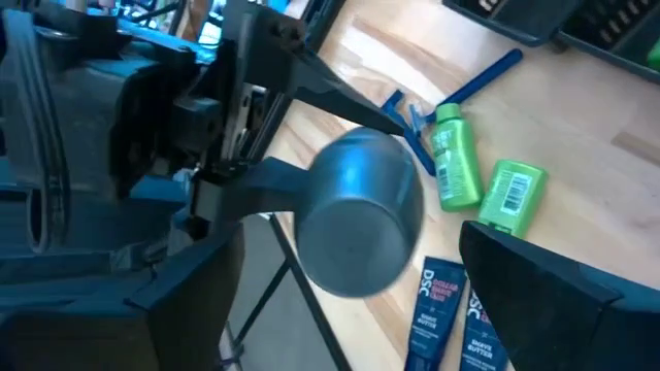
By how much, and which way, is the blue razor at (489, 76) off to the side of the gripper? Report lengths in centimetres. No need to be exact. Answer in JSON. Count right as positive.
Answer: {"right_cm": 14}
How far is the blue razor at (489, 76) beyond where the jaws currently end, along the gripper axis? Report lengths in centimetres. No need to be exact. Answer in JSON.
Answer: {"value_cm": 22}
